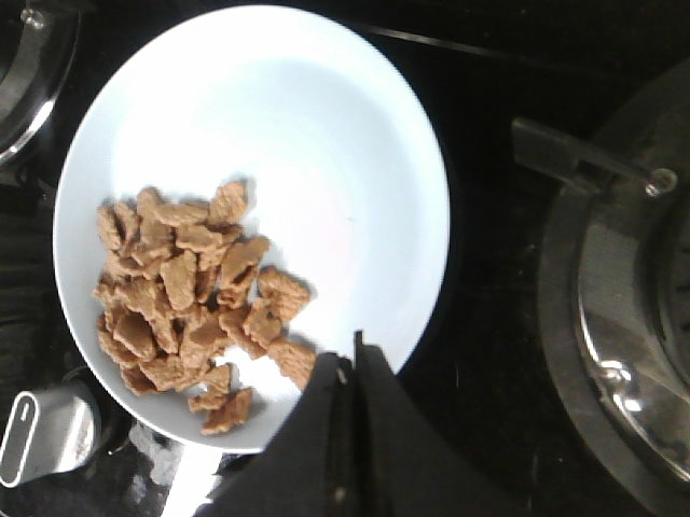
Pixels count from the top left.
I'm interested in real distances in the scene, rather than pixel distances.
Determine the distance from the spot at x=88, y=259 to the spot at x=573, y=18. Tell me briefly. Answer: Roughly 23.3 cm.
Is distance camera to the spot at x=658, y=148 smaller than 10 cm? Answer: No
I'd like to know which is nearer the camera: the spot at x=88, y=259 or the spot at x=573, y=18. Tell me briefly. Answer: The spot at x=573, y=18 sits closer.
